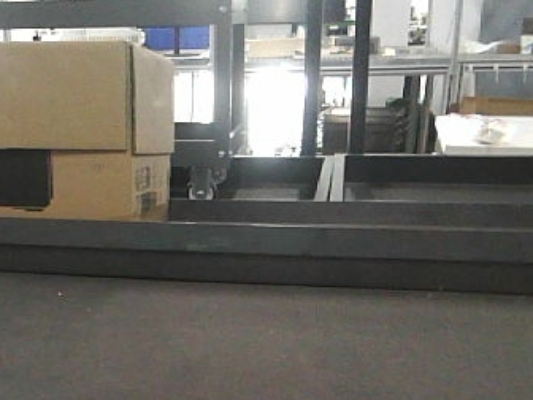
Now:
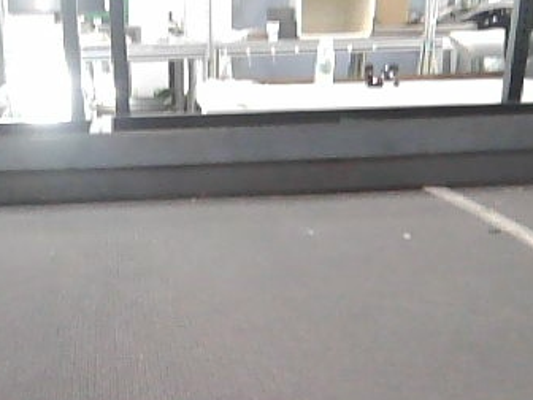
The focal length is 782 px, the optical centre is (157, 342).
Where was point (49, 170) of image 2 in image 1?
[285, 254]
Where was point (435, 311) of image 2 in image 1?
out of view
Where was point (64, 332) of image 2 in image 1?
out of view
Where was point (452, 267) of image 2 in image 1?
out of view
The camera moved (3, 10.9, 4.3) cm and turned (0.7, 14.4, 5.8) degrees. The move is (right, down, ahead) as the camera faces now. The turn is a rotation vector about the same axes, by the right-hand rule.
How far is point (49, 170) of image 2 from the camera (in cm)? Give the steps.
Same point in image 1: (285, 254)
Lens distortion: small
With the camera's turn undone = (285, 254) rotated by (-0.7, -14.4, -5.8) degrees = (78, 262)
Parallax in y = 262 - 170 = 92 px
Pixels from centre = 262 - 342 = -80 px
Depth = (focal length * move down - pixels from centre * move ahead) / parallax = (782 * 10.9 - (-80) * 4.3) / 92 = (8523.8 - (-344)) / 92 = 8867.8 / 92 = 96.4 cm
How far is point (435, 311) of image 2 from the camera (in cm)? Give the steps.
Same point in image 1: out of view, so can't triangulate
Depth: about 58.7 cm
